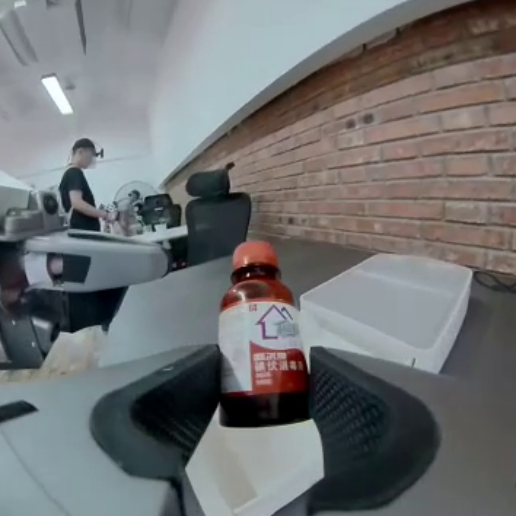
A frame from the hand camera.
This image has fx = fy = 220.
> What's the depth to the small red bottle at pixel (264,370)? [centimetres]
The camera is 9.7cm from the small red bottle at pixel (264,370).
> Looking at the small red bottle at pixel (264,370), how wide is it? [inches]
I'd put it at 1.6in.
